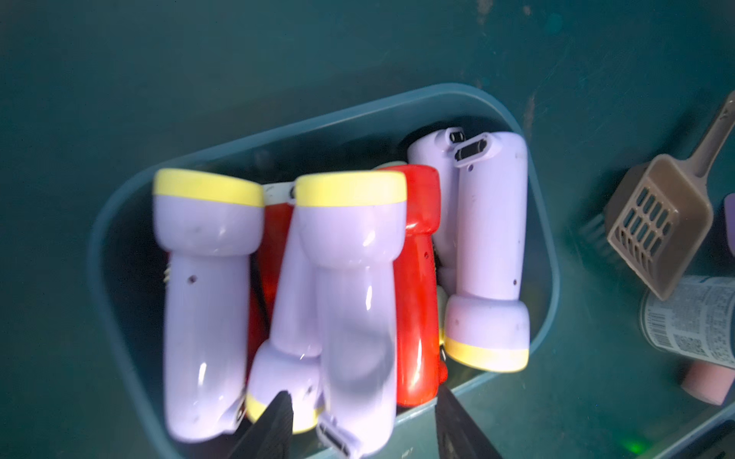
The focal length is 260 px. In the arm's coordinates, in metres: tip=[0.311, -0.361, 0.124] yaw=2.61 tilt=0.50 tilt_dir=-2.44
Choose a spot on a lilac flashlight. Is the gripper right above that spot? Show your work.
Lilac flashlight: pixel (349, 297)
Going straight down, the gripper lands at: (358, 366)
Error right in the picture: about -0.004 m
Error up in the picture: about 0.027 m
Picture right, in the arm's axes = (cos(yaw), sin(yaw)) = (cos(2.61), sin(2.61)) = (-0.862, 0.507)
Picture up, in the arm's axes = (-sin(yaw), cos(yaw)) = (-0.507, -0.862)
Move = error right * picture right + error up * picture up = -0.004 * (-0.862, 0.507) + 0.027 * (-0.507, -0.862) = (-0.010, -0.025) m
Goal = tip + move = (0.311, -0.361) + (-0.010, -0.025) = (0.301, -0.386) m
Length of the move = sqrt((-0.010)^2 + (-0.025)^2) = 0.027 m
Lined up (within 0.02 m)? 0.027 >= 0.02, so no
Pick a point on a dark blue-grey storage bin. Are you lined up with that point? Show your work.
Dark blue-grey storage bin: pixel (119, 238)
Going straight down, the gripper lands at: (358, 366)
Error right in the picture: about -0.113 m
Error up in the picture: about 0.051 m
Picture right, in the arm's axes = (cos(yaw), sin(yaw)) = (cos(2.61), sin(2.61)) = (-0.862, 0.507)
Picture up, in the arm's axes = (-sin(yaw), cos(yaw)) = (-0.507, -0.862)
Move = error right * picture right + error up * picture up = -0.113 * (-0.862, 0.507) + 0.051 * (-0.507, -0.862) = (0.072, -0.101) m
Goal = tip + move = (0.311, -0.361) + (0.072, -0.101) = (0.383, -0.462) m
Length of the move = sqrt(0.072^2 + (-0.101)^2) = 0.124 m
Lined up (within 0.02 m)? 0.124 >= 0.02, so no
